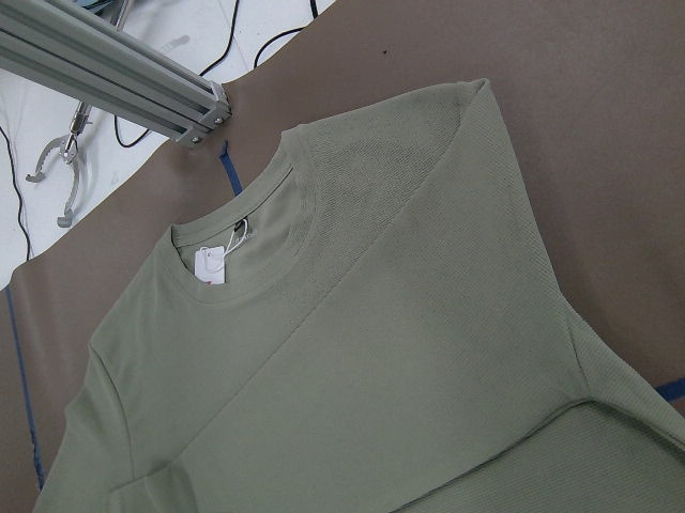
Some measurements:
Report the depth value at the surface at [28, 359].
Answer: 24.6 inches
I'm trying to figure out if the surface at [157, 388] or the surface at [70, 92] is closer to the camera. Which?
Answer: the surface at [70, 92]
Is it the surface at [226, 404] or the surface at [14, 48] that's closer to the camera?
Answer: the surface at [14, 48]
What distance is the surface at [331, 284] from the camera at?
Answer: 16.6 inches
How far back from the lens is the surface at [461, 175]?
Answer: 14.7 inches
What distance separates the surface at [461, 175] from the surface at [157, 388]?
Answer: 14.4 inches
